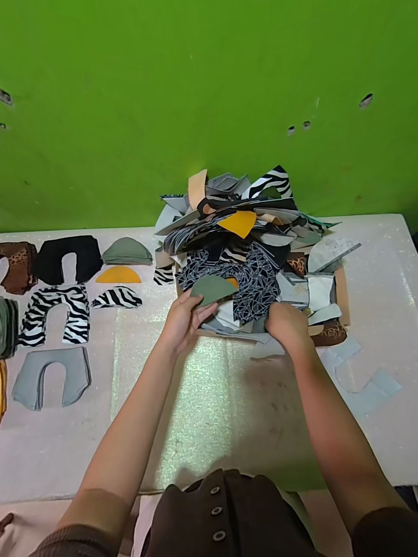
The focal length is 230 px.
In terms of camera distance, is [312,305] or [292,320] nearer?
[292,320]

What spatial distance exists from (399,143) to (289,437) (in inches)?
24.33

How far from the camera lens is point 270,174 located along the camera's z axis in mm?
480

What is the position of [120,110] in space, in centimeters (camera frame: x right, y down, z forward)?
(-15.0, -28.5, 38.8)

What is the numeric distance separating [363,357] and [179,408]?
0.42 meters

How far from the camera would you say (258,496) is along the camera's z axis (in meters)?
0.28

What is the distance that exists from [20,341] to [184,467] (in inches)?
17.92

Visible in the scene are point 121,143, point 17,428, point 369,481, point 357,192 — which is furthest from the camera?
point 357,192

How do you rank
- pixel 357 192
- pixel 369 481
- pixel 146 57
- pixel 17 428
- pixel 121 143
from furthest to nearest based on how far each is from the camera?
pixel 357 192 → pixel 17 428 → pixel 121 143 → pixel 146 57 → pixel 369 481

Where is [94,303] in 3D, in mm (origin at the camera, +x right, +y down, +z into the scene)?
(-284, 61, 567)

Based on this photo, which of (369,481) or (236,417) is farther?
(236,417)

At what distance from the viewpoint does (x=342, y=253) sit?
47.5 centimetres

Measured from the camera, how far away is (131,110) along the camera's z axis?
1.290ft

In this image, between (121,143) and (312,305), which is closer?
(121,143)

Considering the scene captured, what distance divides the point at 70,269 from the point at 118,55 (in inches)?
17.99

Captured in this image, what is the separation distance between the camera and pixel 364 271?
57.0 centimetres

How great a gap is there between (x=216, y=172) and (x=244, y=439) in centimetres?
56.2

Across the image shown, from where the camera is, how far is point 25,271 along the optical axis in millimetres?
585

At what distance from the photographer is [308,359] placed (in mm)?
352

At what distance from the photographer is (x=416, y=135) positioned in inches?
16.91

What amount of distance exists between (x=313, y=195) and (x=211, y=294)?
1.245 ft

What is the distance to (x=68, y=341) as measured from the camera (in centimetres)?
52.5

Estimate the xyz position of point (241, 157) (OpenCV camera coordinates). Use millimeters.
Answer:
(69, -255, 481)
